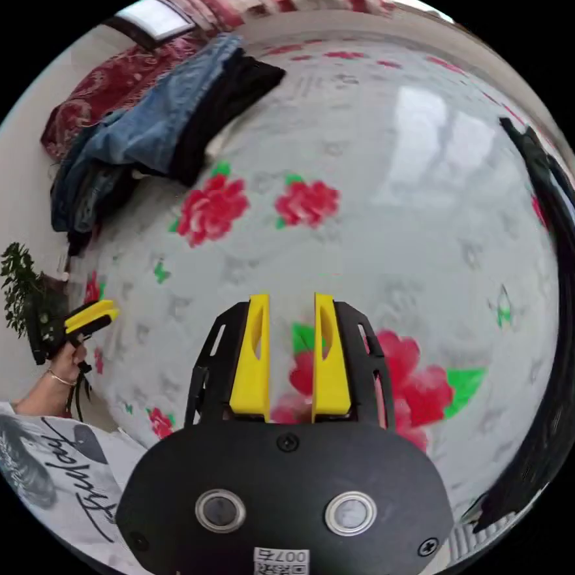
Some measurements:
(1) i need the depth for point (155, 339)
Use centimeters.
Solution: 27.7cm or so.
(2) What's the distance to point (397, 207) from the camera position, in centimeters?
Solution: Somewhere near 20.2cm.
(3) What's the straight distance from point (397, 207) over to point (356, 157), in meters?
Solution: They're about 0.105m apart.
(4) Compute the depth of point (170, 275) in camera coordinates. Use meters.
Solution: It's roughly 0.289m from the lens.
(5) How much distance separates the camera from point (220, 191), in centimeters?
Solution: Roughly 29.1cm from the viewpoint.
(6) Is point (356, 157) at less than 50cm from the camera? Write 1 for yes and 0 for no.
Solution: 1
